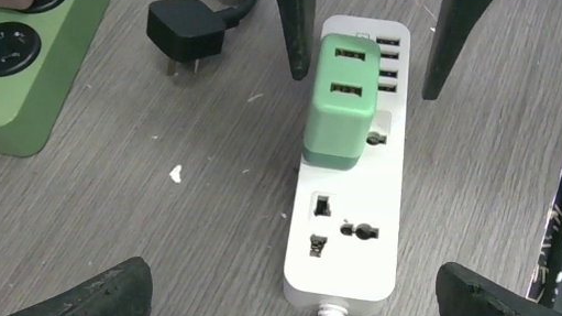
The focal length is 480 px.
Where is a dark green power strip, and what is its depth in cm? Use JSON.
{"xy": [11, 79], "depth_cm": 24.5}
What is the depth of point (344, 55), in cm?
19.7
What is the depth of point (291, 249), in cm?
20.9
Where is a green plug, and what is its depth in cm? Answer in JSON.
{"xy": [341, 112], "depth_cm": 18.5}
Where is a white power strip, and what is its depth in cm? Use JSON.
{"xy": [341, 267], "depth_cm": 20.5}
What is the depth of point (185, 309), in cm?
22.8
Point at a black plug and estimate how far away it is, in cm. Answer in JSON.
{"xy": [186, 28], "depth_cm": 24.7}
